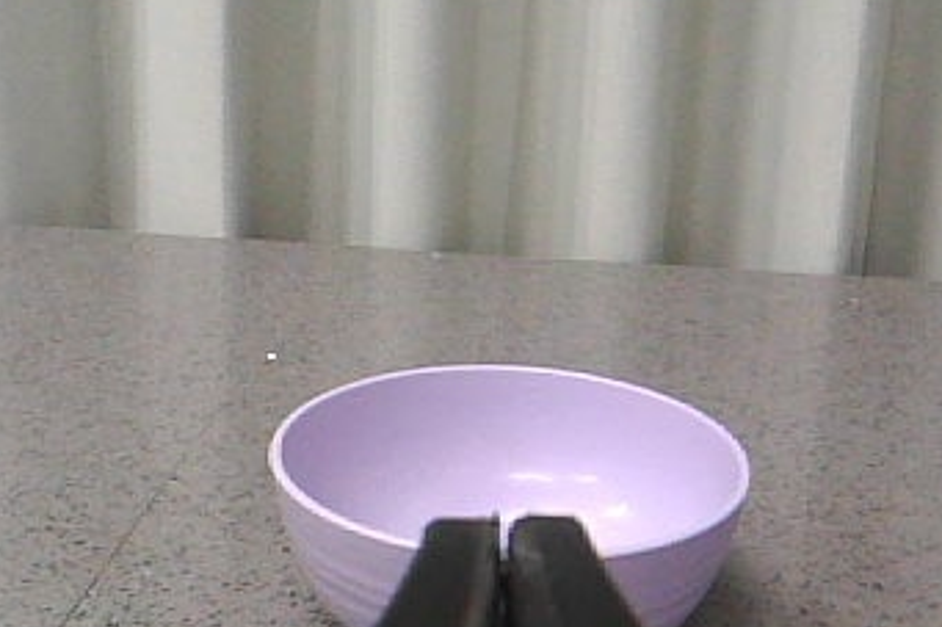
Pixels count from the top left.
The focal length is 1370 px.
Q1. How much reach is still needed along the approach axis to get level with the bowl near (509, 443)? In mm, please.
A1. 286 mm

